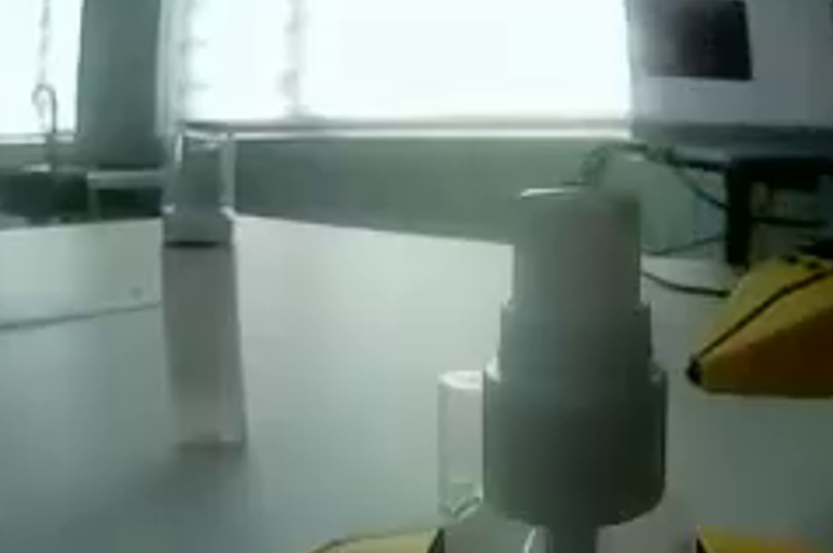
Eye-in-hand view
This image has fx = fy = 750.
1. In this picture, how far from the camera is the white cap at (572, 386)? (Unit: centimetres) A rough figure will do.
8
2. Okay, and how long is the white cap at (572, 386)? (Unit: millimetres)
39
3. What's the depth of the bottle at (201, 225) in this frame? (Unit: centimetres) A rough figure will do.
26
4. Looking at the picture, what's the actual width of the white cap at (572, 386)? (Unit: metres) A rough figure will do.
0.02
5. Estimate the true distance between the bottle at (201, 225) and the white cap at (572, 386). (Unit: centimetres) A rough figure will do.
21
